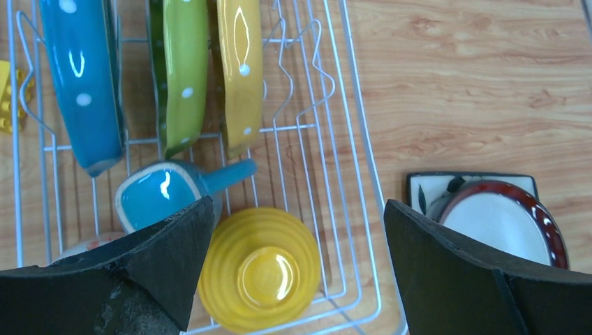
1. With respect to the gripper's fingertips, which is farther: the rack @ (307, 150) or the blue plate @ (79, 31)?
The rack
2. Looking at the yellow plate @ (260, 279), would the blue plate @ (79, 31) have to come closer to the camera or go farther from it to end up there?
Farther
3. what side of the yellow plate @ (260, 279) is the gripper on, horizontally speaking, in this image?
Right
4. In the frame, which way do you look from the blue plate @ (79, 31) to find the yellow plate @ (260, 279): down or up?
Down
